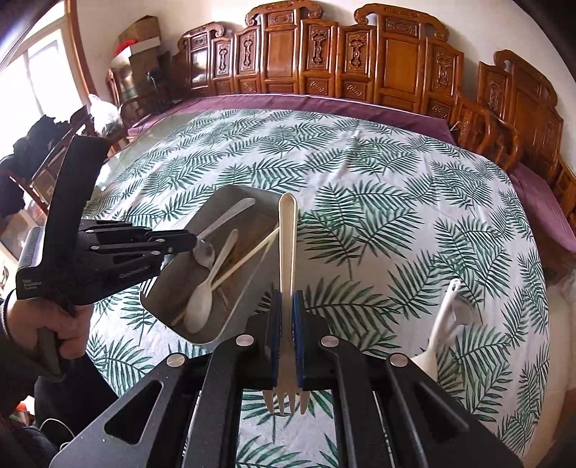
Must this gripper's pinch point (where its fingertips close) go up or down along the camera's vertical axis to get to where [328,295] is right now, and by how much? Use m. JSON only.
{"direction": "down", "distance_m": 0.026}

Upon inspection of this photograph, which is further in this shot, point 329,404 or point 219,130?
point 219,130

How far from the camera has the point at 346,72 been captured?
0.93m

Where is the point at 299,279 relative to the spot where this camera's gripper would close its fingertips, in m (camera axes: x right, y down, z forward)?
(0.015, 0.009, 0.144)

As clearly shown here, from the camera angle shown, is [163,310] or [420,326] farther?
[163,310]

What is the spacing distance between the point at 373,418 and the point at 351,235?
0.28 metres

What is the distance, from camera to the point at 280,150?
1.527 ft

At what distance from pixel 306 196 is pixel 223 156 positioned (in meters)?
0.25

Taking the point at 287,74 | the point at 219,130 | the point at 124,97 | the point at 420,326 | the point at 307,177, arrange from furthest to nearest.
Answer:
the point at 124,97, the point at 287,74, the point at 219,130, the point at 307,177, the point at 420,326

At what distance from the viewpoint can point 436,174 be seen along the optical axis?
0.39 meters

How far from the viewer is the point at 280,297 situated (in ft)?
0.39

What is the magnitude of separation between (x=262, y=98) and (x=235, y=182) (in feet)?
3.28

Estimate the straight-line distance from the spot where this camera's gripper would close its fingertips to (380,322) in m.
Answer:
0.16

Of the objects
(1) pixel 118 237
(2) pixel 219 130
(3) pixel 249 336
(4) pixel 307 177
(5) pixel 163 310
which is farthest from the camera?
(2) pixel 219 130

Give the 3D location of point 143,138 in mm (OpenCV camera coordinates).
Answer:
(-578, -422, 688)

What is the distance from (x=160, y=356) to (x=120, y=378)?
3.21 inches

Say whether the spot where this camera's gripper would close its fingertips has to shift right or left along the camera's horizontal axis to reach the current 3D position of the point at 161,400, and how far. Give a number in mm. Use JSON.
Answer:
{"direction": "left", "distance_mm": 39}

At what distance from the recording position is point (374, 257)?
11.11 inches

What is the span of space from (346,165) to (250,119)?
383mm

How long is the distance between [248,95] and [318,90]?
17.80 inches

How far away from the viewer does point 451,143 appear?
690 mm

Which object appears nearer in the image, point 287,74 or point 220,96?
point 287,74

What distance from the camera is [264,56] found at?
103.5 centimetres

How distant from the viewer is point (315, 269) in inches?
10.99

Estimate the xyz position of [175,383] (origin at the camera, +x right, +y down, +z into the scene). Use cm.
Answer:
(-3.6, 4.6, 5.5)

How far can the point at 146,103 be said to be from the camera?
125.1 centimetres

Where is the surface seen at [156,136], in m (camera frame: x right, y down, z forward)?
(-0.496, -0.404, 0.665)
